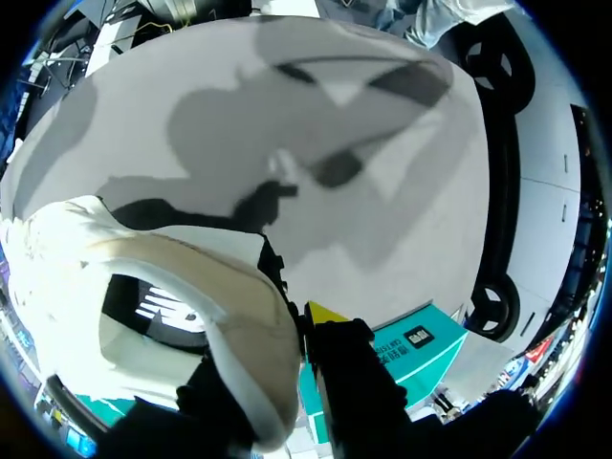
Q: Looking at this photo, what's the depth of the spot at (x=162, y=138)? Report lengths in inches. Return JSON.
A: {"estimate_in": 8.1}
Q: How much distance separates the camera from the spot at (x=210, y=216)? Report lengths in inches. Return JSON.
A: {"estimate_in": 9.9}
Q: Please tell me the depth of the spot at (x=389, y=103) as seen from the camera. Report lengths in inches. Return JSON.
A: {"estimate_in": 10.5}
Q: how far away is the spot at (x=420, y=242) from the spot at (x=342, y=147)
Report lengths in inches. Return JSON.
A: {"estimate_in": 9.5}
Q: How much more distant than the spot at (x=342, y=147) is the spot at (x=438, y=179)? Report lengths in inches. Return JSON.
A: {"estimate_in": 2.3}
Q: What's the camera-distance offset of the spot at (x=420, y=242) beyond the spot at (x=204, y=170)? Report lengths in inches. Return JSON.
A: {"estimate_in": 4.5}
